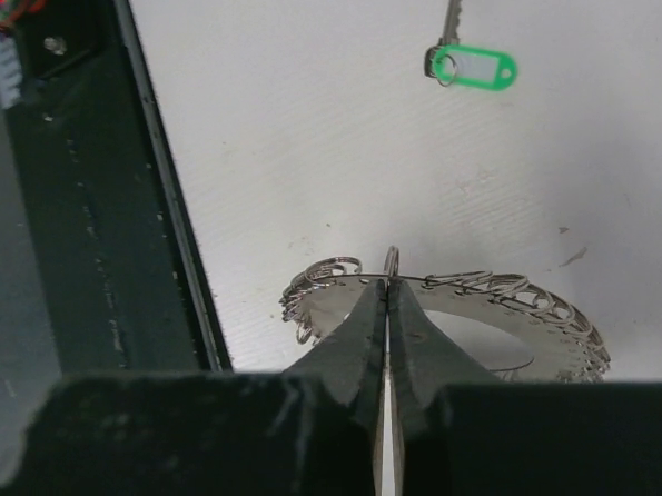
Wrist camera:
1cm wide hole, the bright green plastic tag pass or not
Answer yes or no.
no
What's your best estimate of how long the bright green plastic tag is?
5.0cm
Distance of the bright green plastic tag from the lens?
28.4cm
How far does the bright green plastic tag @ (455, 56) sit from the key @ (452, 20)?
2.2cm
